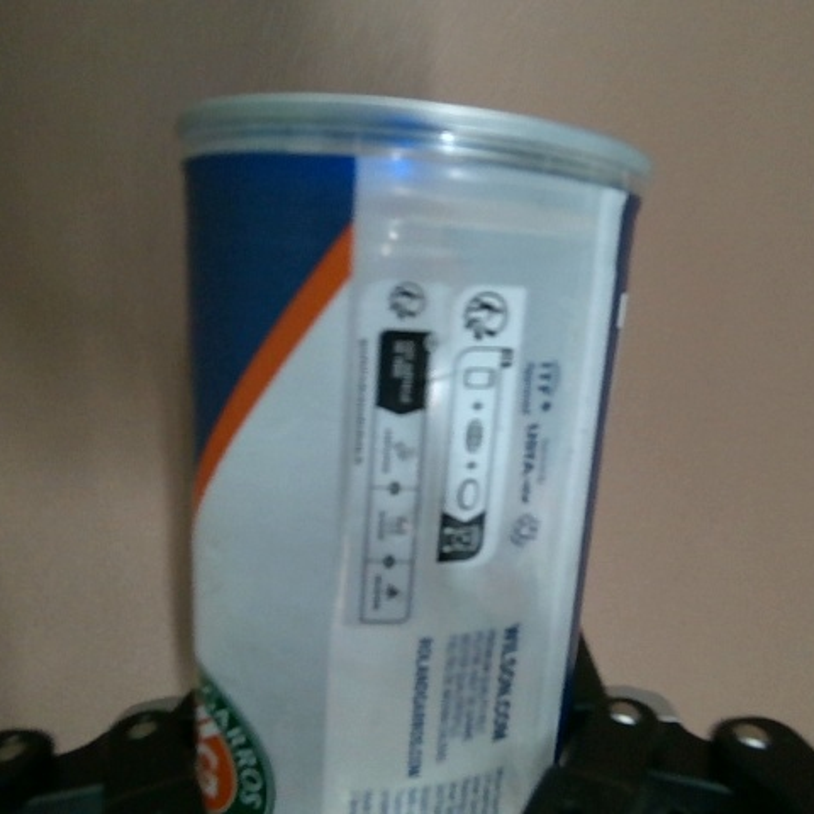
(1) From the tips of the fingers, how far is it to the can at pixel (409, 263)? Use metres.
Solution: 0.110m
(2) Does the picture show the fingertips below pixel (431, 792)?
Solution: no
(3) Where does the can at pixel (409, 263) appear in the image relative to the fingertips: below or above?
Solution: above
